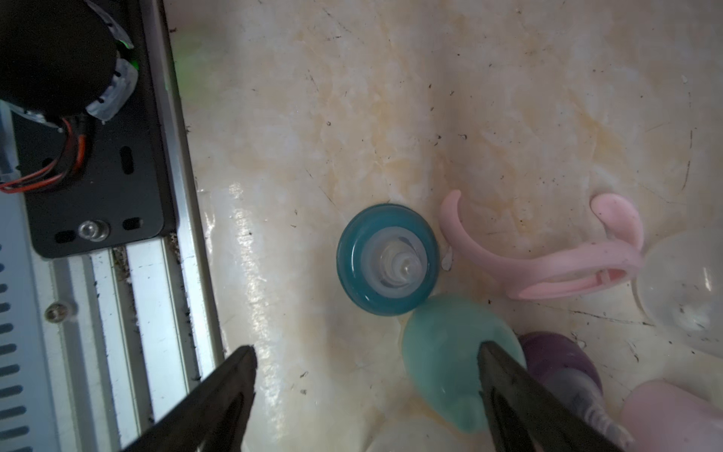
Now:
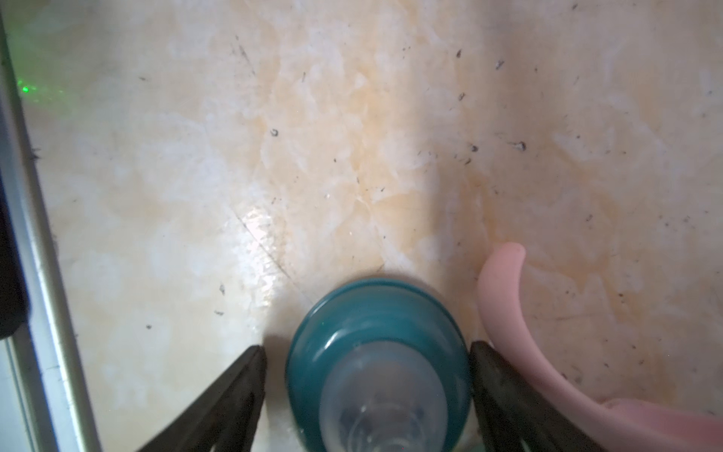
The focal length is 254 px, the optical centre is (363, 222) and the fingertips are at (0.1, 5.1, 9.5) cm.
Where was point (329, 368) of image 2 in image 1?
[366, 242]
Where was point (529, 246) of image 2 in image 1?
[468, 192]
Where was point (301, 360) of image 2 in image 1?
[345, 251]
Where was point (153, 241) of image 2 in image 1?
[255, 182]
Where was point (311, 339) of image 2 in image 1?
[350, 237]
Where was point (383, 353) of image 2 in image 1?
[392, 232]
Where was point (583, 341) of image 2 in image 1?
[502, 246]
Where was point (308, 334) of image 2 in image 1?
[347, 235]
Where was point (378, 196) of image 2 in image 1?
[386, 161]
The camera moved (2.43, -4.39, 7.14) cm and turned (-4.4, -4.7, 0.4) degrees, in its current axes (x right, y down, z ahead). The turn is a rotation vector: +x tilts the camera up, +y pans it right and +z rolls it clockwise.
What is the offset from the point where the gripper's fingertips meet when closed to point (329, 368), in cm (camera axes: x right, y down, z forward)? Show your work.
Same point in image 1: (366, 242)
Lens distortion: small
Corrected for the turn = (366, 242) rotated by (4.4, 4.7, -0.4) degrees = (387, 222)
Shift in y = 222 - 368 = -146 px
Pixels from centre = 222 - 222 = 0 px
Depth = (focal length * move down - pixels from centre * move ahead) / shift = (254 * (-4.39) - 0 * 7.14) / (-146) = (-1115.06 - 0) / (-146) = -1115.06 / (-146) = 7.6 cm
Right of the camera ≈ -1.0 cm
Down from the camera ≈ 4.1 cm
Offset = (right, down, depth) - fingertips = (-1.0, 4.1, 7.6) - (0.1, 5.1, 9.5) = (-1.1, -1.0, -1.9) cm
Between the fingers? maybe
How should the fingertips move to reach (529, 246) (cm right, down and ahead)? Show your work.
Same point in image 1: (468, 192)
Lens distortion: small
Corrected for the turn = (468, 192) rotated by (4.4, 4.7, -0.4) degrees = (495, 170)
Shift in y = 170 - 246 = -76 px
Pixels from centre = 170 - 222 = -52 px
Depth = (focal length * move down - pixels from centre * move ahead) / shift = (254 * (-4.39) - (-52) * 7.14) / (-76) = (-1115.06 - (-371.28)) / (-76) = -743.78 / (-76) = 9.8 cm
Right of the camera = (x - centre x) * depth / focal length = (529 - 363) * 9.8 / 254 = 6.4 cm
Down from the camera = (y - centre y) * depth / focal length = (246 - 222) * 9.8 / 254 = 0.9 cm
Offset = (right, down, depth) - fingertips = (6.4, 0.9, 9.8) - (0.1, 5.1, 9.5) = (6.3, -4.2, 0.3) cm
Between the fingers? no
